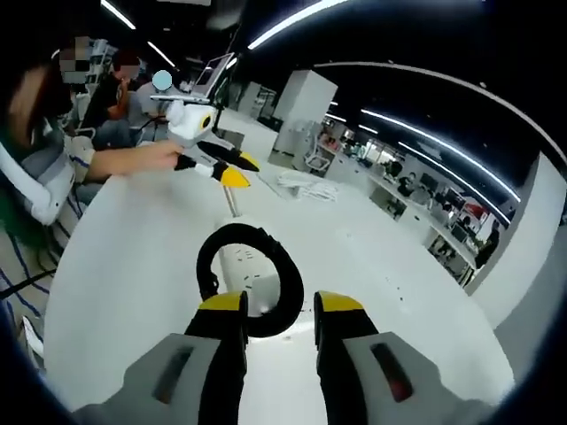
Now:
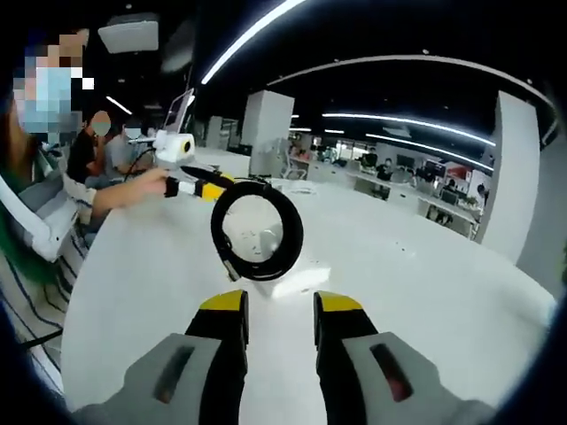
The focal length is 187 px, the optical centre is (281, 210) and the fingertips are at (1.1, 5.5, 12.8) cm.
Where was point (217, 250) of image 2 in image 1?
[200, 291]
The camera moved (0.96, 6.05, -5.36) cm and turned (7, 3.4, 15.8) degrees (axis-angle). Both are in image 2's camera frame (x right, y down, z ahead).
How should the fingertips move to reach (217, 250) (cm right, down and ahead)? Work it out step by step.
Match in image 1: (200, 291)
Lens distortion: too large to triangulate
Depth: about 18.3 cm
Right of the camera: about -6.7 cm
Down from the camera: about 4.1 cm
From the fingertips = (right, down, depth) - fingertips = (-6.7, 4.1, 18.3) - (1.1, 5.5, 12.8) = (-7.8, -1.4, 5.5) cm
If I closed now, would that point be between the fingertips? no
